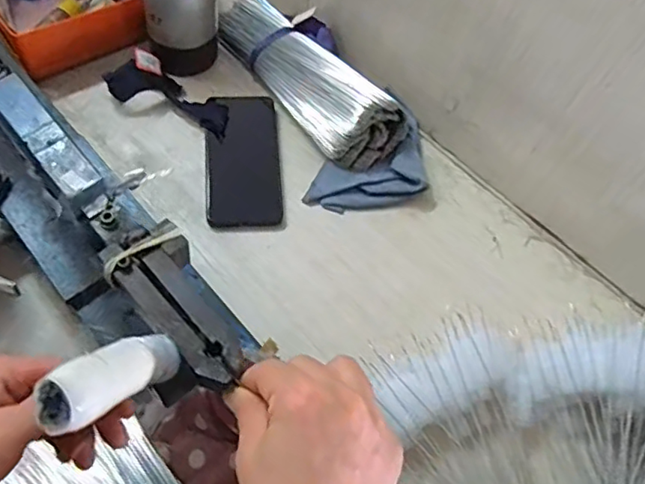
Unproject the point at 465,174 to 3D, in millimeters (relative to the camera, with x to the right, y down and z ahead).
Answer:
(152, -75, 637)

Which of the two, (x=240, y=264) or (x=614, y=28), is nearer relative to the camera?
(x=614, y=28)

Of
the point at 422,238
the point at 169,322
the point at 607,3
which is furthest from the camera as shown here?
the point at 422,238

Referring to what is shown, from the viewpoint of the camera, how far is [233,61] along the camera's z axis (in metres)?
0.67

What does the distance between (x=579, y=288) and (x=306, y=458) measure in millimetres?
413

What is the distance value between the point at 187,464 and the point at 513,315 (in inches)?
12.68

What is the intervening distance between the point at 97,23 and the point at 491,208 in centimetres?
47.2

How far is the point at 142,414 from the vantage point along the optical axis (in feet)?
1.37

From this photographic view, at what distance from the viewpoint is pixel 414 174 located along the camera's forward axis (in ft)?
1.97

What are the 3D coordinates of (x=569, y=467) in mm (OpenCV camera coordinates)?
(195, 180, 497)

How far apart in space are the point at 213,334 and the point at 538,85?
0.37m

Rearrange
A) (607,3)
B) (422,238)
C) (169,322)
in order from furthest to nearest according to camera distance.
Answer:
(422,238), (607,3), (169,322)

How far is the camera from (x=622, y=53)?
1.501ft

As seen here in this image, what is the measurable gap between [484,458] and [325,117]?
13.47 inches

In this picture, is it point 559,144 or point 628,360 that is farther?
point 559,144

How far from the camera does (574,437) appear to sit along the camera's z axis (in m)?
0.51

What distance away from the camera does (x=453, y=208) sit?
611 millimetres

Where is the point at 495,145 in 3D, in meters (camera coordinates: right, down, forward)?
(0.172, -0.098, 0.595)

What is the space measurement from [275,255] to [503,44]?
0.28 meters

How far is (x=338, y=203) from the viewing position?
1.937 feet

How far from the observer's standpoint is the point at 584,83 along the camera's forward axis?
1.621 feet

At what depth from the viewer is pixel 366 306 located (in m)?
0.55

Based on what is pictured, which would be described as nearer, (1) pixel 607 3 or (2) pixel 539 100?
(1) pixel 607 3
